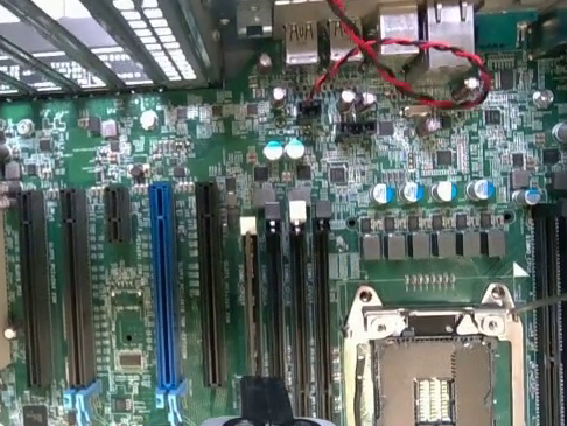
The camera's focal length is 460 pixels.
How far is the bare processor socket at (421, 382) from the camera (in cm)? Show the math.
Actual size ~ 7.7 cm
Edge pixels: (345, 383), (524, 381)
Size in the image = sqrt((524 - 345)**2 + (383 - 381)**2) = 179 px
Depth = focal length * actual size / size in the image = 460 * 7.7 / 179 = 19.8 cm
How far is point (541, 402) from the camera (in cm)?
19.6
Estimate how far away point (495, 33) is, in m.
0.188
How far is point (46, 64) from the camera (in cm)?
17.1
